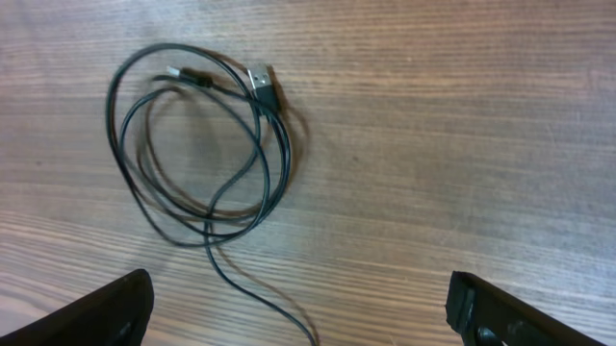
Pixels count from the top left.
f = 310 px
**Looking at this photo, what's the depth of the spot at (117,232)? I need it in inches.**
Its depth is about 11.3 inches.

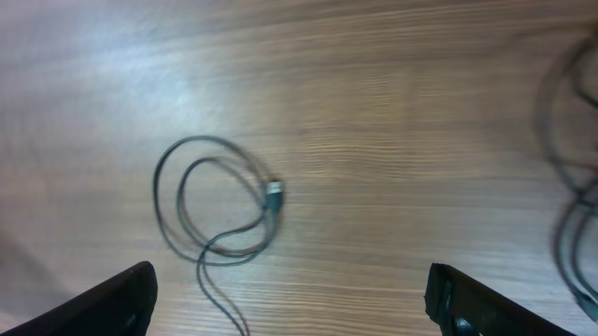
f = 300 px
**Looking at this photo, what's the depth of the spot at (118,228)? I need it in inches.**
Its depth is about 14.8 inches.

